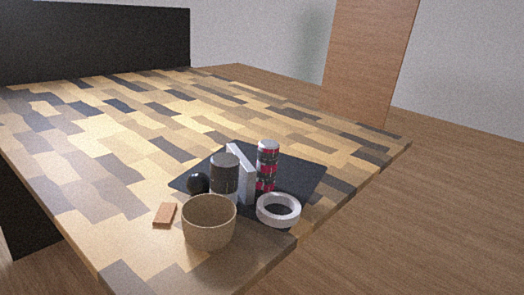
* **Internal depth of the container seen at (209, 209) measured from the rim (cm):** 6.0
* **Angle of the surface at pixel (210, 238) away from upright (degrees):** 4
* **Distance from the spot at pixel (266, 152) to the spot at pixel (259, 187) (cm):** 8.5
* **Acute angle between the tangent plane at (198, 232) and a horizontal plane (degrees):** 89
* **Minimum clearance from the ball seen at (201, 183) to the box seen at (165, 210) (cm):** 3.9
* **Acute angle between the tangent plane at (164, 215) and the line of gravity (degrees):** 90
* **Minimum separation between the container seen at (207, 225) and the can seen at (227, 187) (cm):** 2.3
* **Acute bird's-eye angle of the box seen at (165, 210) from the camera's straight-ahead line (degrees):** 4
